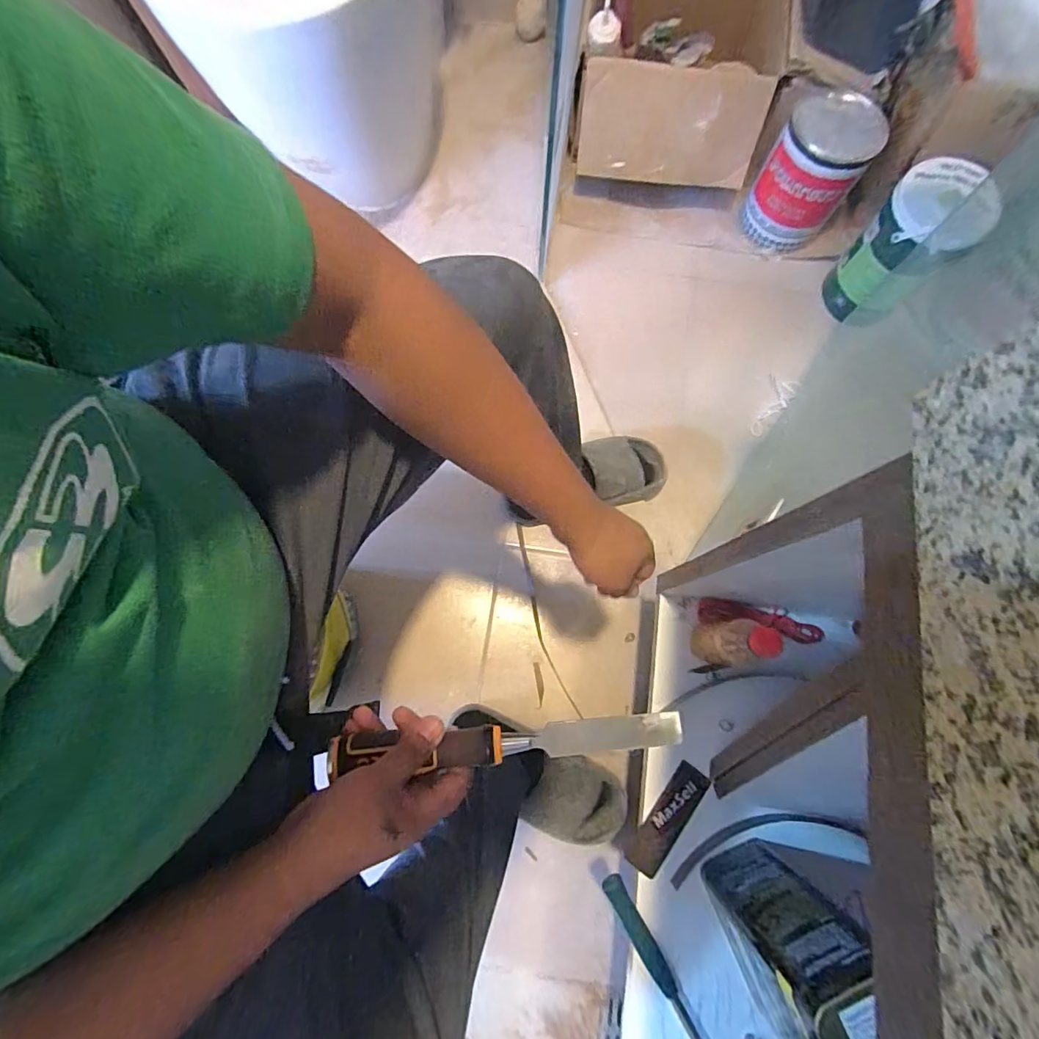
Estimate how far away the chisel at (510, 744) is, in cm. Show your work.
Edge pixels: (328, 757), (681, 732)
Real size ≈ 27.4 cm
Size in the image = sqrt((681 - 328)^2 + (757 - 732)^2) = 354 px
Focal length ≈ 500 px
Depth = focal length * real size / size in the image = 500 * 27.4 / 354 = 38.7 cm
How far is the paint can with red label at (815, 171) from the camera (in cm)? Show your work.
Edge pixels: (863, 94), (752, 243)
Real size ≈ 35.2 cm
Size in the image = sqrt((863 - 752)^2 + (243 - 94)^2) = 186 px
Depth = focal length * real size / size in the image = 500 * 35.2 / 186 = 94.6 cm
